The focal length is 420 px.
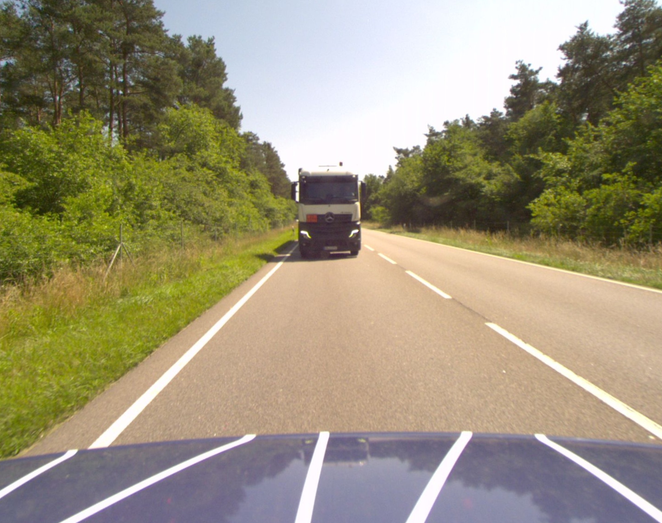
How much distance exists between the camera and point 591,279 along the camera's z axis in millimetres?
10661

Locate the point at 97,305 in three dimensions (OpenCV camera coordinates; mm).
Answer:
(-4371, 797, 7864)

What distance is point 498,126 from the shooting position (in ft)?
203

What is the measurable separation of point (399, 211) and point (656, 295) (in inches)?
2213

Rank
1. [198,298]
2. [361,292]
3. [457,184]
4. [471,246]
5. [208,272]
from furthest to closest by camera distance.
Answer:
[457,184] > [471,246] > [208,272] > [361,292] > [198,298]

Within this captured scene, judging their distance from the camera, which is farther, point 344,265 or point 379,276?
point 344,265

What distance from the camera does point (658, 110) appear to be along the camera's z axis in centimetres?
2091

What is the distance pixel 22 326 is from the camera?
18.4 ft

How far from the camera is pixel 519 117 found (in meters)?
45.4

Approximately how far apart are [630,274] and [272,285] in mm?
9396

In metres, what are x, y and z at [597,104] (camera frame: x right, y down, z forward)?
(26.01, -15.44, 40.32)

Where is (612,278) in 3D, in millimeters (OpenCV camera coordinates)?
(6626, 367, 10111)

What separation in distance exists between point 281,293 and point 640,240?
17.0 metres

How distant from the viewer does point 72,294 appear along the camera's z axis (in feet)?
23.3

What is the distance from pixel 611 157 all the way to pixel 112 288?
77.2 ft

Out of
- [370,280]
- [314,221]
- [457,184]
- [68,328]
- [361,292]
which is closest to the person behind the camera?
[68,328]

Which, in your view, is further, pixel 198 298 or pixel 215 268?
pixel 215 268

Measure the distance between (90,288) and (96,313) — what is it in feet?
1.65

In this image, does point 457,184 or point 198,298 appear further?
point 457,184

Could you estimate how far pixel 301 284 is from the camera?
1077 centimetres

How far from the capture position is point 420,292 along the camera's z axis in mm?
9264

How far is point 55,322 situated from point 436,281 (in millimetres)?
8018

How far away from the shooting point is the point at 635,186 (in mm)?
18288
